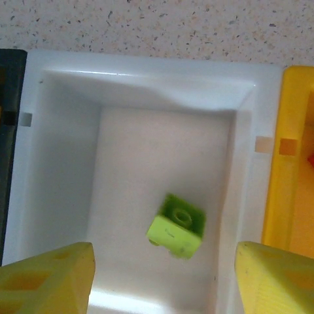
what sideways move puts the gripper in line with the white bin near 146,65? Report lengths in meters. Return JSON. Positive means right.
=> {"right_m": -0.008}
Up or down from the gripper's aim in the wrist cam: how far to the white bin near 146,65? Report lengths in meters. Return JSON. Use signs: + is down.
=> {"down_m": -0.059}
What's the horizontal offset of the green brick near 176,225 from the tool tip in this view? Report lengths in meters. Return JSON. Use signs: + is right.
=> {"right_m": 0.008}
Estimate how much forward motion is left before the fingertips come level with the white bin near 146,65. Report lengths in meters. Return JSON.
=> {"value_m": 0.057}
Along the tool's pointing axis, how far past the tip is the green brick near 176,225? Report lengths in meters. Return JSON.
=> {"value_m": 0.055}
